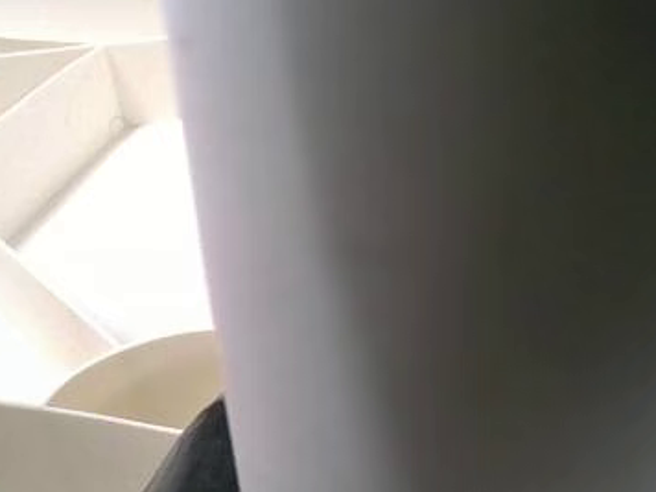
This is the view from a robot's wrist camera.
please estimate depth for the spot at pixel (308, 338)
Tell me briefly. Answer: The depth of the spot at pixel (308, 338) is 55 millimeters.
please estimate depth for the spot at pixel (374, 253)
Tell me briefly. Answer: The depth of the spot at pixel (374, 253) is 49 millimeters.
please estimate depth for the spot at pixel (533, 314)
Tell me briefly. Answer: The depth of the spot at pixel (533, 314) is 46 millimeters.
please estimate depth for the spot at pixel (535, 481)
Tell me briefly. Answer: The depth of the spot at pixel (535, 481) is 51 millimeters.
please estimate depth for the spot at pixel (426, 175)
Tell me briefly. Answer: The depth of the spot at pixel (426, 175) is 46 millimeters.
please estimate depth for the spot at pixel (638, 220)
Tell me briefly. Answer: The depth of the spot at pixel (638, 220) is 43 millimeters.
